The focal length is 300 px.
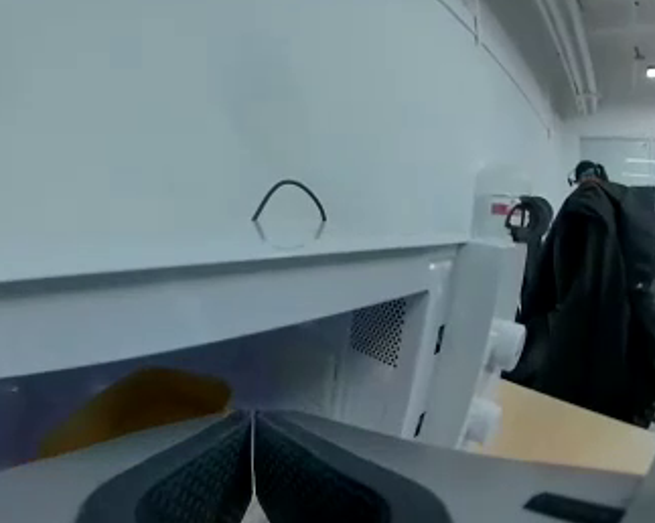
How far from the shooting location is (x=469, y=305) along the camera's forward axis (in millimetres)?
227

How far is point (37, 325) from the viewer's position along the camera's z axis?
0.059 m

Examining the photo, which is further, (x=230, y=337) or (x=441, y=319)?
(x=441, y=319)

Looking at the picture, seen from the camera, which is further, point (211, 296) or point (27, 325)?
point (211, 296)

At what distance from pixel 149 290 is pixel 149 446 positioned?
4.7 cm

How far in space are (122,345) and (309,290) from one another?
0.253ft

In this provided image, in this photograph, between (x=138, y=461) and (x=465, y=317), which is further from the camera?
(x=465, y=317)

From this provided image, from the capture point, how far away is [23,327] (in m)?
0.056

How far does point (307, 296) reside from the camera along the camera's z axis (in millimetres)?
131

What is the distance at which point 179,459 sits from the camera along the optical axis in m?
0.064

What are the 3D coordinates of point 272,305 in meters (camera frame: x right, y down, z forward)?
(-0.021, 0.017, 0.119)

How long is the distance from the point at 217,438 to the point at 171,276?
53mm

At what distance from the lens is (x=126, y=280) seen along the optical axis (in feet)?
0.254

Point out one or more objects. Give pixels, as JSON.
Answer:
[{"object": "yellowish container", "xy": [136, 404]}]

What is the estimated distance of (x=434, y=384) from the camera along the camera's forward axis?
0.796ft

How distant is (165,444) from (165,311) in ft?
0.136

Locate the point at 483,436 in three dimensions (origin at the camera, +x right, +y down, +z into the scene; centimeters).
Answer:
(13.9, 14.6, 24.1)

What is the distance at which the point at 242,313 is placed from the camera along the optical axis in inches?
4.32
